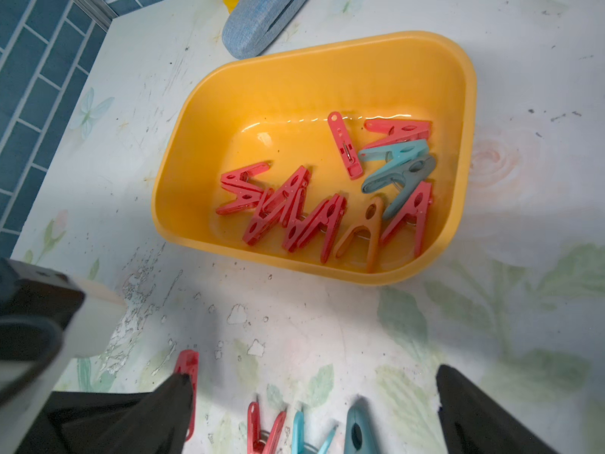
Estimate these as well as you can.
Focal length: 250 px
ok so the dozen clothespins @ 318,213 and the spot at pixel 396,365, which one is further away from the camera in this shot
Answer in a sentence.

That would be the dozen clothespins @ 318,213.

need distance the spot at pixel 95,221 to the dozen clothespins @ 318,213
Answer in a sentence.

That's roughly 35.0 centimeters.

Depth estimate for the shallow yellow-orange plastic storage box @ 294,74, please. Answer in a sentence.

It's roughly 23.1 centimeters from the lens.

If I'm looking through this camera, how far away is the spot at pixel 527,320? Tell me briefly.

About 16.2 centimeters.

